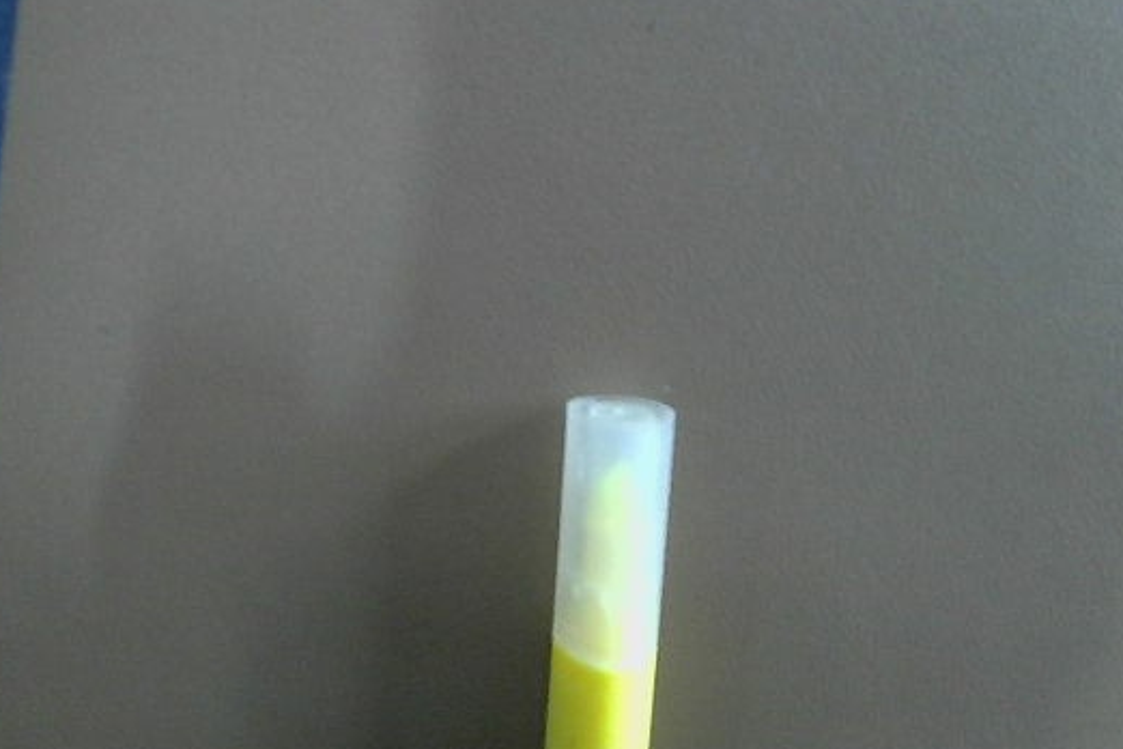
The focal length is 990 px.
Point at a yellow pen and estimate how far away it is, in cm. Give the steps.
Pixel: (620, 440)
Edges: (558, 578), (661, 585)
Apparent size = sqrt((661 - 558)^2 + (585 - 578)^2) = 103 px
Real size ≈ 1.5 cm
Distance from the camera = focal length * real size / apparent size = 990 * 1.5 / 103 = 14.4 cm
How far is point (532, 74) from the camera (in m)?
0.15
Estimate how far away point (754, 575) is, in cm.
15.5
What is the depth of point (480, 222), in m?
0.15
